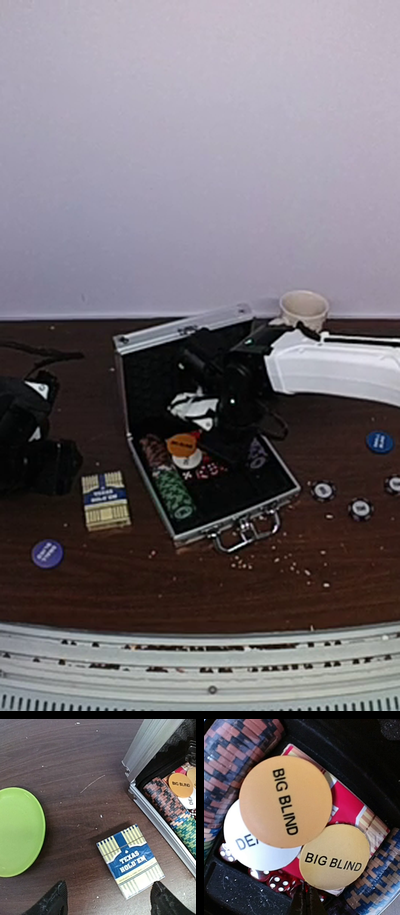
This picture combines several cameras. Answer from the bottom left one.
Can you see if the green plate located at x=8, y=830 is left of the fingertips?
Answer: Yes.
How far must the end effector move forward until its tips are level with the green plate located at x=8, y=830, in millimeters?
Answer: 122 mm.
